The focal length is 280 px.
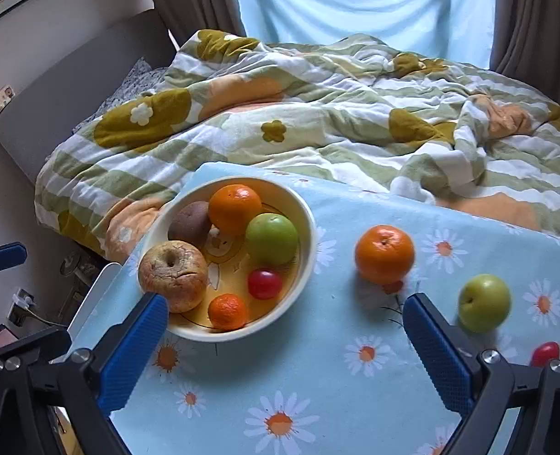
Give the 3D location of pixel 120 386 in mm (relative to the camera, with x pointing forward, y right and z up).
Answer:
(68, -51, -51)

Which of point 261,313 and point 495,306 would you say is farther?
point 261,313

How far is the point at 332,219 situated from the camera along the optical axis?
322 millimetres

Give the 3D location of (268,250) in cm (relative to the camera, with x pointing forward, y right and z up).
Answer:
(26.4, -1.1, -2.2)

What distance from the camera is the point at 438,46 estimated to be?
101.5cm

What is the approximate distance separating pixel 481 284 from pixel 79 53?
4.827 feet

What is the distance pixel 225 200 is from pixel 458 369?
264mm

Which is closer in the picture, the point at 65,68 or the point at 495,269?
the point at 495,269

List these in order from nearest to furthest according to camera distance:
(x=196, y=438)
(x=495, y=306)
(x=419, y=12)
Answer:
1. (x=495, y=306)
2. (x=196, y=438)
3. (x=419, y=12)

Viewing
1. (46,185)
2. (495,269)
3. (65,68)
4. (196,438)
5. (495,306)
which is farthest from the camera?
(65,68)

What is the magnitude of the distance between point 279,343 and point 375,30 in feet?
4.751

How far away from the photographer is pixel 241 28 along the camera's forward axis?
1.173 m

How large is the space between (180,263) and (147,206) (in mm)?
510

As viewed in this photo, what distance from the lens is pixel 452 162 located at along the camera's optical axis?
469 millimetres

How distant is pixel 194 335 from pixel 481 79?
1.208m

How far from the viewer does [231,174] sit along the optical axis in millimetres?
407

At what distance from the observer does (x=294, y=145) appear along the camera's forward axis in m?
0.691

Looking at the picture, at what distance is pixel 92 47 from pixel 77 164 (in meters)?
0.670

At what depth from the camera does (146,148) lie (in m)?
0.761

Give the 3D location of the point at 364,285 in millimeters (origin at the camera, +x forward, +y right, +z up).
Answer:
(267, 84, -58)

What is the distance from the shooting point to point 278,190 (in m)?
0.319

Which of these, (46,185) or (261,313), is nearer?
(261,313)

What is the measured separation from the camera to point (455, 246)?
0.878ft
